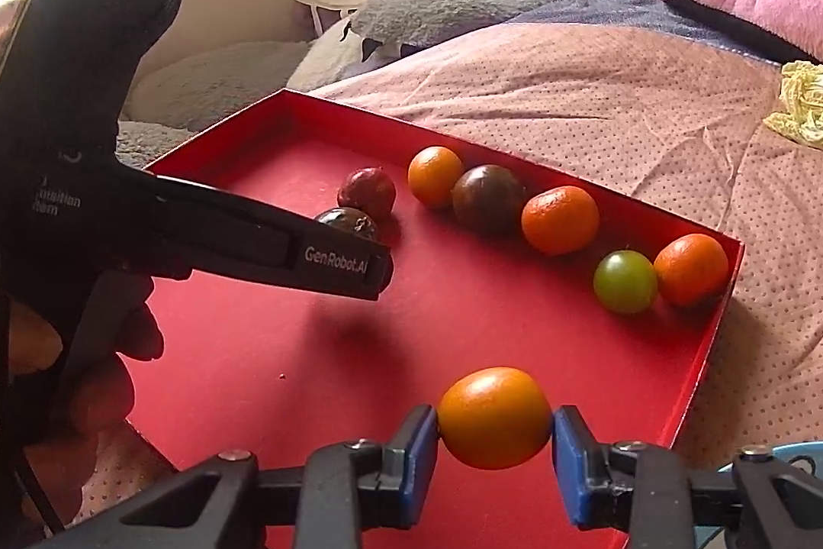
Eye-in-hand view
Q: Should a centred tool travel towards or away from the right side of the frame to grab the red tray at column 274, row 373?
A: Away from
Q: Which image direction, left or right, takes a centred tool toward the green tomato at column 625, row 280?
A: Right
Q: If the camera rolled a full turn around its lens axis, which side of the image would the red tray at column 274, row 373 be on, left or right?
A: Left
